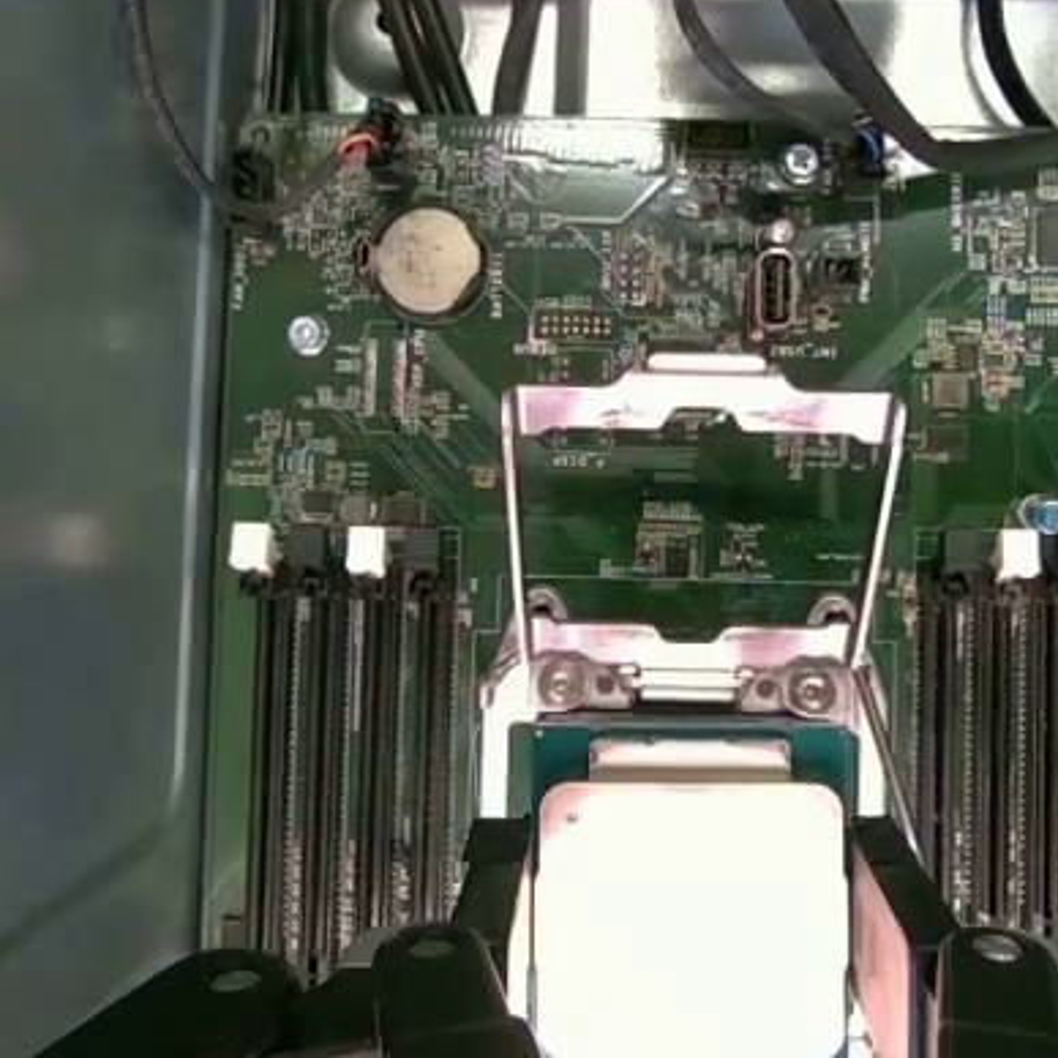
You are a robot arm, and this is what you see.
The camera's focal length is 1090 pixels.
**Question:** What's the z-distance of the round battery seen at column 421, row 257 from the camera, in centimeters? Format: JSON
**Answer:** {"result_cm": 20.3}

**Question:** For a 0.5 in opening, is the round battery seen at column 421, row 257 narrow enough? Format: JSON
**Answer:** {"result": false}

